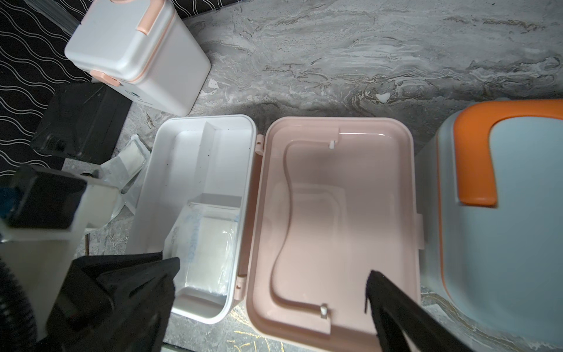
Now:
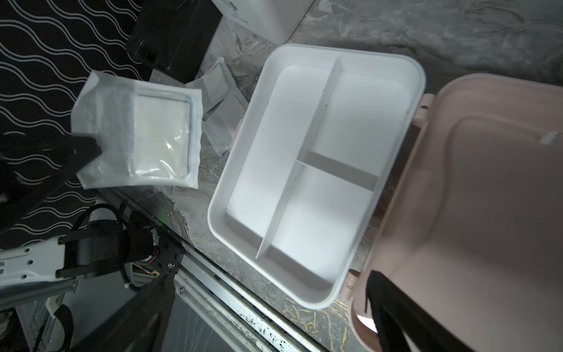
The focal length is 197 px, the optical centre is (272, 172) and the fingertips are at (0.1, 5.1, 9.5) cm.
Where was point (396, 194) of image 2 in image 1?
[258, 204]
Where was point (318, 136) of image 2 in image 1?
[205, 180]
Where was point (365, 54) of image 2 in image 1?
[220, 117]
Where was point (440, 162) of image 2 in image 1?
[284, 175]
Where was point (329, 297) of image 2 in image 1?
[225, 303]
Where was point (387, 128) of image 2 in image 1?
[247, 161]
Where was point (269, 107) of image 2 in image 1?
[168, 167]
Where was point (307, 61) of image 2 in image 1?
[189, 128]
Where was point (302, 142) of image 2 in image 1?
[191, 187]
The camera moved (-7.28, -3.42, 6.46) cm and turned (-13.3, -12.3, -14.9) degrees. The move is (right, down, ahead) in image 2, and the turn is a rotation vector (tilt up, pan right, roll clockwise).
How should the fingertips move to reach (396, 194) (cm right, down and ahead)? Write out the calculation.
Match in image 1: (258, 204)
Lens distortion: small
Without the rotation = (258, 204) rotated by (13.3, 12.3, 14.9) degrees = (298, 159)
Shift in x = 298 - 396 = -98 px
Pixels from centre = 298 - 272 = 26 px
Depth = (focal length · move right - pixels from centre · move ahead) / shift = (197 · (-7.28) - 26 · 6.46) / (-98) = (-1434.16 - 167.96) / (-98) = -1602.12 / (-98) = 16.3 cm
Right of the camera = (x - centre x) · depth / focal length = (396 - 272) · 16.3 / 197 = 10.3 cm
Down from the camera = (y - centre y) · depth / focal length = (194 - 172) · 16.3 / 197 = 1.8 cm
From the fingertips = (right, down, depth) - fingertips = (10.3, 1.8, 16.3) - (0.1, 5.1, 9.5) = (10.2, -3.3, 6.8) cm
Is that point where the fingertips would close? no
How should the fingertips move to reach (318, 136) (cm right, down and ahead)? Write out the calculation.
Match in image 1: (205, 180)
Lens distortion: small
Without the rotation = (205, 180) rotated by (13.3, 12.3, 14.9) degrees = (254, 123)
Shift in x = 254 - 318 = -64 px
Pixels from centre = 254 - 272 = -18 px
Depth = (focal length · move right - pixels from centre · move ahead) / shift = (197 · (-7.28) - (-18) · 6.46) / (-64) = (-1434.16 - (-116.28)) / (-64) = -1317.88 / (-64) = 20.6 cm
Right of the camera ≈ 4.7 cm
Down from the camera ≈ -3.5 cm
From the fingertips = (right, down, depth) - fingertips = (4.7, -3.5, 20.6) - (0.1, 5.1, 9.5) = (4.6, -8.6, 11.1) cm
Is that point where the fingertips would close? no
